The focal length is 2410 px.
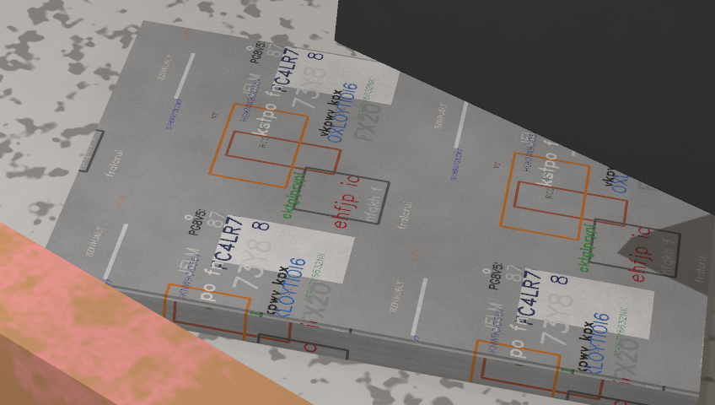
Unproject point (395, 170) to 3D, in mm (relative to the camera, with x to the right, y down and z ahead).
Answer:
(12, -10, 782)

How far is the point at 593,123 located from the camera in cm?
60.9

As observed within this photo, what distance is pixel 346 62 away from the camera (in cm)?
82.7

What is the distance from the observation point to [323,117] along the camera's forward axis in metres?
0.801

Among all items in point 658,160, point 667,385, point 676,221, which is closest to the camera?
point 658,160

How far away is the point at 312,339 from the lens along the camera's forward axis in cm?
72.5

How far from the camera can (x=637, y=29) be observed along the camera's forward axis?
58.6 cm

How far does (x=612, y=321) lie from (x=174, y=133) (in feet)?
0.519

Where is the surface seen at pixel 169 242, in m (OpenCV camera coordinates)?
(-0.058, 0.012, 0.744)

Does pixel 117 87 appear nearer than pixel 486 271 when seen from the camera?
No

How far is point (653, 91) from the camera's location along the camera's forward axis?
1.944 feet

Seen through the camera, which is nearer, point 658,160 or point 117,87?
point 658,160

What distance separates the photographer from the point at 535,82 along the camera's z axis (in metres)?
0.612

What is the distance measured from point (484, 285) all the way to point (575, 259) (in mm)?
33

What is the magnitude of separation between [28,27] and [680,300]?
0.255 m

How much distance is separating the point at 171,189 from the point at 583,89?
0.199 m

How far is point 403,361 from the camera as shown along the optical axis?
724mm

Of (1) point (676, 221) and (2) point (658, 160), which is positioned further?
(1) point (676, 221)

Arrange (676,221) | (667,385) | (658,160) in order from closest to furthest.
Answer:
(658,160) → (667,385) → (676,221)

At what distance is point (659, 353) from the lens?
28.54 inches

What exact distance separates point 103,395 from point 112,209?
388 mm

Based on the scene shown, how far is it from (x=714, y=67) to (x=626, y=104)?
2.9 cm

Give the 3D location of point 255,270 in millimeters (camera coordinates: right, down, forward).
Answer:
(-31, 21, 738)
